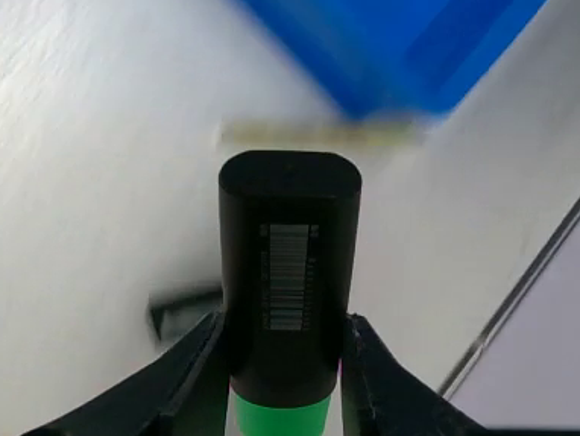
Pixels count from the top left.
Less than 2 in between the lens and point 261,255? no
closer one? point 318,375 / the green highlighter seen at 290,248 I'd say the green highlighter seen at 290,248.
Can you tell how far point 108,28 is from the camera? Maybe 29.1 cm.
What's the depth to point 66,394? 30.0 cm, roughly.
